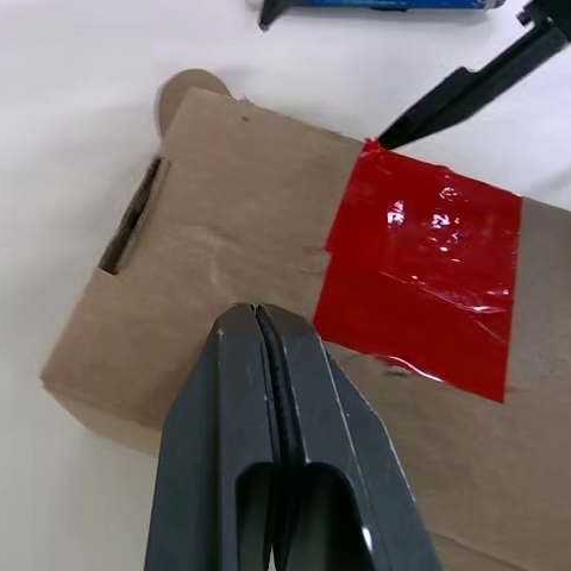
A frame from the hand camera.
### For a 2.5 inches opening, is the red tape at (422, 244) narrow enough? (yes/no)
Yes

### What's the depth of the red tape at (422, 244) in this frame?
About 4.5 inches

